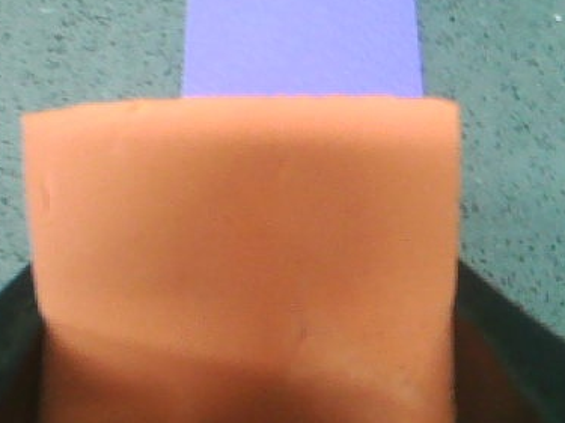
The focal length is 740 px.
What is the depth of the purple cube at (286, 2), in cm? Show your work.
Actual span ≈ 6.0 cm
Endpoints: (188, 2), (415, 3)
Apparent span = √((415 - 188)² + (3 - 2)²) = 227 px
Depth = focal length × actual span / apparent span = 740 × 6.0 / 227 = 19.6 cm
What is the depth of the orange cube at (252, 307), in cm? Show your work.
Actual span ≈ 5.3 cm
Endpoints: (39, 307), (454, 307)
Apparent span = 454 - 39 = 415 px
Depth = focal length × actual span / apparent span = 740 × 5.3 / 415 = 9.5 cm
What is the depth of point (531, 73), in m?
0.257
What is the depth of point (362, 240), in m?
0.092
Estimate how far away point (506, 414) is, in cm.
8.0
